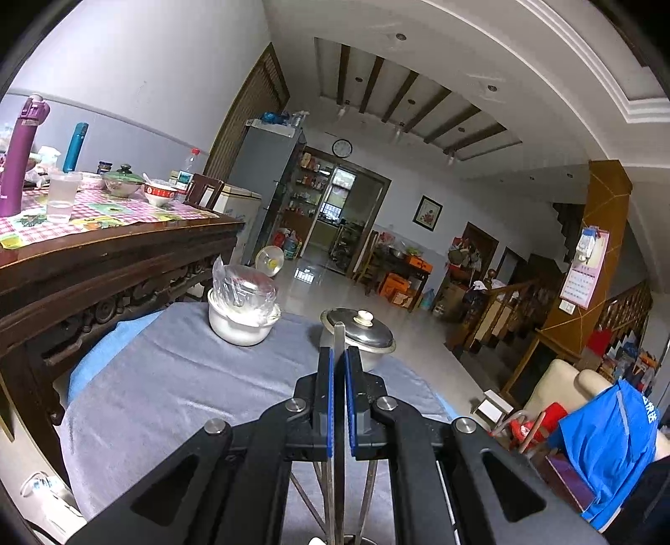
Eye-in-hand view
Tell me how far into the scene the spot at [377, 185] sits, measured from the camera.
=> About 4678 mm from the camera.
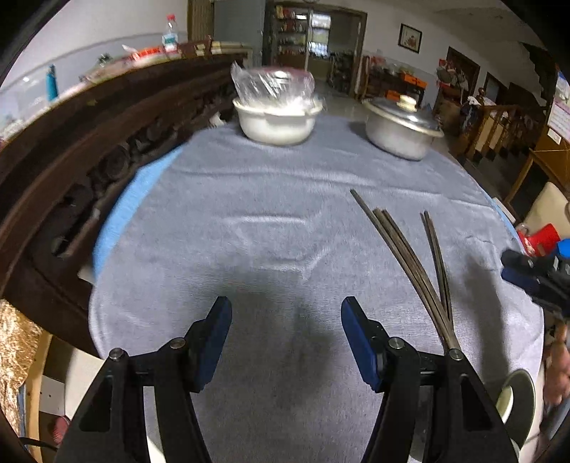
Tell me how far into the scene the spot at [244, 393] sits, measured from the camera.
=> About 147 mm from the camera.
